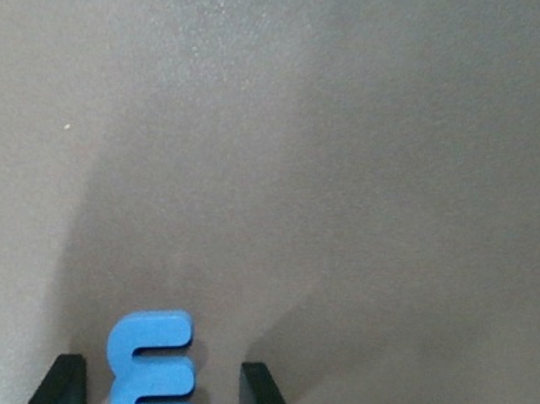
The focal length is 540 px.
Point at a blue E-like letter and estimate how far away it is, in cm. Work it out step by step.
Location: (151, 378)
Opposite edges: (113, 381), (195, 376)
Apparent size = sqrt((195 - 113)^2 + (381 - 376)^2) = 82 px
Physical size: about 2.3 cm
Depth = focal length * physical size / apparent size = 540 * 2.3 / 82 = 15.1 cm
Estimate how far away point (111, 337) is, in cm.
14.9
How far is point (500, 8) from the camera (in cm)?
14.6
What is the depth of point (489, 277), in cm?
14.7
